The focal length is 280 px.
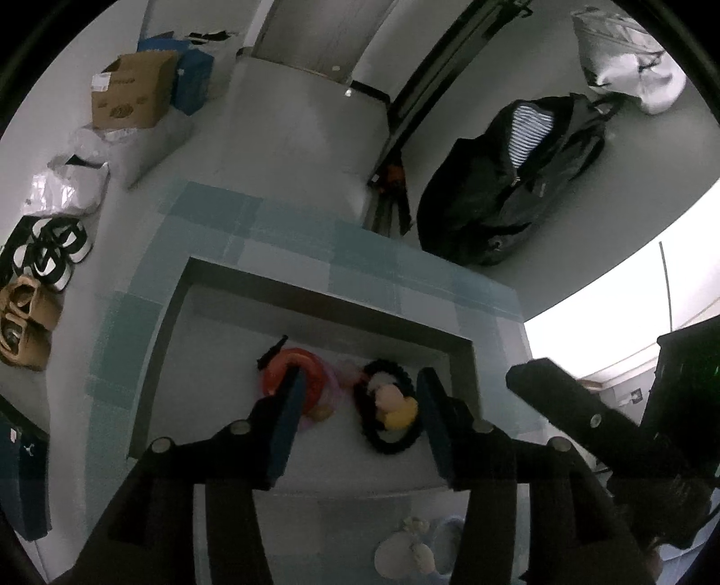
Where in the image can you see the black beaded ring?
(388, 406)

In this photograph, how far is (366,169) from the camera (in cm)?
114.6

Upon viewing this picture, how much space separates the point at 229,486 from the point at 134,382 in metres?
0.120

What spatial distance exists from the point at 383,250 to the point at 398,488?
215 millimetres

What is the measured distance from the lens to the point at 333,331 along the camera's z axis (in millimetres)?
169

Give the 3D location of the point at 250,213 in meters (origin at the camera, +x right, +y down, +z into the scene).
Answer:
(-0.094, -0.081, 0.218)

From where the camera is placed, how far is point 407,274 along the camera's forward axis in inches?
10.80

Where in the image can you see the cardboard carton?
(131, 89)

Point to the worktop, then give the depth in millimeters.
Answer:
[288, 238], 225 millimeters

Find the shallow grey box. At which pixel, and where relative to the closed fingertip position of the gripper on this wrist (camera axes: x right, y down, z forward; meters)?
[323,310], offset (-0.019, -0.033, 0.022)

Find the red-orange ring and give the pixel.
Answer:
(314, 371)

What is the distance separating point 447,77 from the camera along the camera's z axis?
0.616 meters

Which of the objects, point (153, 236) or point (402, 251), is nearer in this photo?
point (153, 236)

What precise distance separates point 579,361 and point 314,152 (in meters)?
1.290

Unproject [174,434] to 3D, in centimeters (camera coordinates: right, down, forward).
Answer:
(-10.3, 7.1, 11.8)

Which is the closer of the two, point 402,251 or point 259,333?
point 259,333

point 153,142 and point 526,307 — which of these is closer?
point 526,307

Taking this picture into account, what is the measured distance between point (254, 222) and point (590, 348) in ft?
2.850

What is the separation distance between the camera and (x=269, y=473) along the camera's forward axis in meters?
0.061

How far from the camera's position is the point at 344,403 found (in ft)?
0.588

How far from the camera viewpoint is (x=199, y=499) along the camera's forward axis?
108mm

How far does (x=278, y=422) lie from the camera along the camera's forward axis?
0.079 meters
